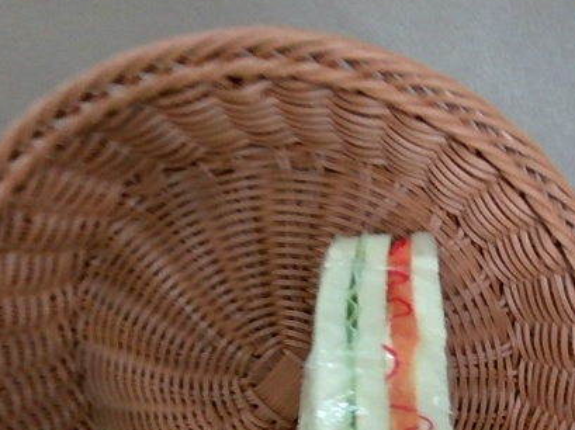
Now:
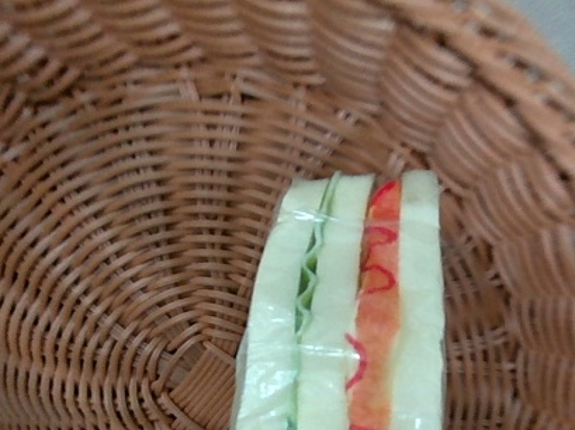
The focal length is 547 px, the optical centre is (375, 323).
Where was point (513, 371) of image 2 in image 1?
[516, 376]
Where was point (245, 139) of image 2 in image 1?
[324, 201]
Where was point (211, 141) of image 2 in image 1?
[299, 201]
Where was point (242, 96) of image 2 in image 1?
[325, 169]
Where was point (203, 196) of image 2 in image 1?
[290, 240]
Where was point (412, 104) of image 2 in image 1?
[452, 185]
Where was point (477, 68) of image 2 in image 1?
[501, 171]
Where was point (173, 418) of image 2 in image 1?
[256, 406]
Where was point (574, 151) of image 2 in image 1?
[565, 228]
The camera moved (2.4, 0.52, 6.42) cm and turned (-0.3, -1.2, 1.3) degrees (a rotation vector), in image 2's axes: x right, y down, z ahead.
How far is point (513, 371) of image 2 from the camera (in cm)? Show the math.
Same point in image 1: (516, 376)
Lens distortion: small
Without the rotation = (516, 376) rotated by (0.3, 1.2, -1.3) degrees = (529, 370)
Disparity in x = 529 - 513 = 16 px
Pixels from centre = 529 - 375 = 154 px
Depth = (focal length × move right - pixels from centre × move ahead) / disparity = (547 × 2.4 - 154 × 6.42) / 16 = (1312.8 - 988.68) / 16 = 324.12 / 16 = 20.3 cm
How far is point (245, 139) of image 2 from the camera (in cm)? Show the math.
Same point in image 1: (324, 201)
Lens distortion: small
Without the rotation = (324, 201) rotated by (0.3, 1.2, -1.3) degrees = (333, 199)
Disparity in x = 333 - 245 = 88 px
Pixels from centre = 333 - 375 = -42 px
Depth = (focal length × move right - pixels from centre × move ahead) / disparity = (547 × 2.4 - (-42) × 6.42) / 88 = (1312.8 - (-269.64)) / 88 = 1582.44 / 88 = 18.0 cm
